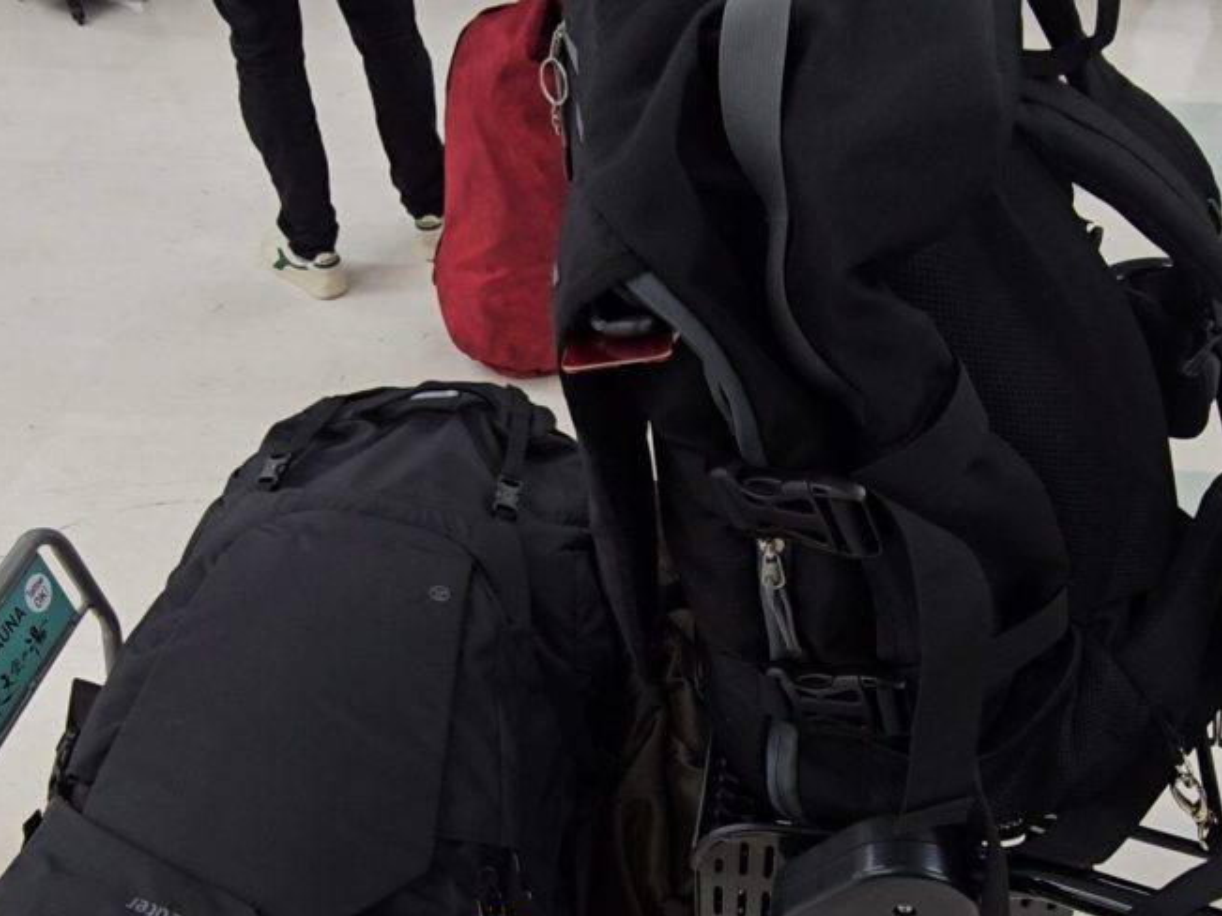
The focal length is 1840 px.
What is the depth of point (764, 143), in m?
0.726
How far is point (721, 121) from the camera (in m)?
0.745
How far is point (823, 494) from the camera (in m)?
0.779
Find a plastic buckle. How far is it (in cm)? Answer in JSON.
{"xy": [800, 511], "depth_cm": 79.3}
